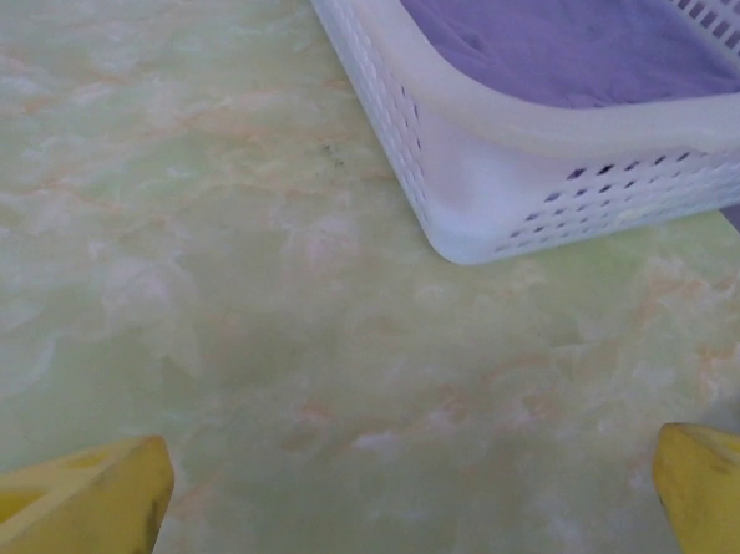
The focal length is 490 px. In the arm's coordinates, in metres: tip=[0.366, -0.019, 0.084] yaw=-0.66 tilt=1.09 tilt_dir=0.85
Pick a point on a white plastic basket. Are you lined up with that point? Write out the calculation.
White plastic basket: pixel (548, 127)
Where the gripper would land if it went straight down: (386, 523)
Gap right in the image ≈ 0.028 m
Gap up in the image ≈ 0.060 m
Image right, in the arm's axes = (cos(yaw), sin(yaw)) = (cos(-0.66), sin(-0.66)) = (0.790, -0.613)
Image up, in the arm's axes = (-sin(yaw), cos(yaw)) = (0.613, 0.790)
Move = gap right × image right + gap up × image up = 0.028 × (0.790, -0.613) + 0.060 × (0.613, 0.790) = (0.059, 0.030) m
New position = tip + move = (0.366, -0.019) + (0.059, 0.030) = (0.425, 0.011) m
Distance to move = √(0.059² + 0.030²) = 0.066 m
Lined up (within 0.02 m)? 0.066 ≥ 0.02, so no
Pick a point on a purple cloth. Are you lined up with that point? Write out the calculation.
Purple cloth: pixel (548, 28)
Where the gripper would land if it went straight down: (386, 523)
Gap right in the image ≈ 0.089 m
Gap up in the image ≈ 0.249 m
Image right, in the arm's axes = (cos(yaw), sin(yaw)) = (cos(-0.66), sin(-0.66)) = (0.790, -0.613)
Image up, in the arm's axes = (-sin(yaw), cos(yaw)) = (0.613, 0.790)
Move = gap right × image right + gap up × image up = 0.089 × (0.790, -0.613) + 0.249 × (0.613, 0.790) = (0.223, 0.142) m
New position = tip + move = (0.366, -0.019) + (0.223, 0.142) = (0.589, 0.123) m
Distance to move = √(0.223² + 0.142²) = 0.264 m
Lined up (within 0.02 m)? 0.264 ≥ 0.02, so no
